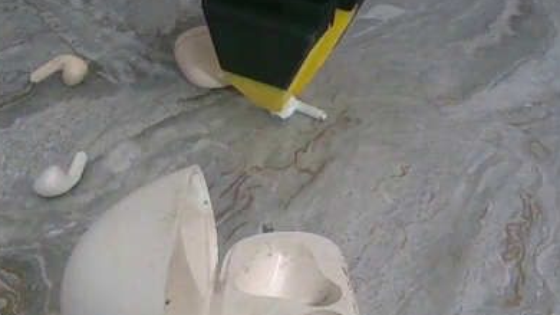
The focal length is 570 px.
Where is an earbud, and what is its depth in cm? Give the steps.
Pixel: (53, 183)
Endpoints: (34, 192), (85, 165)
Size in pixels = sqrt((85 - 34)^2 + (192 - 165)^2) = 58 px
Actual size: about 2.7 cm
Depth = focal length * actual size / size in pixels = 570 * 2.7 / 58 = 26.5 cm
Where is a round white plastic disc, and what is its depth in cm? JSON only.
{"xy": [194, 48], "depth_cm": 32.8}
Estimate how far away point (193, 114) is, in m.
0.32
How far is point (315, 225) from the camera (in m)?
0.27
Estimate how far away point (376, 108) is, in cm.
33.8
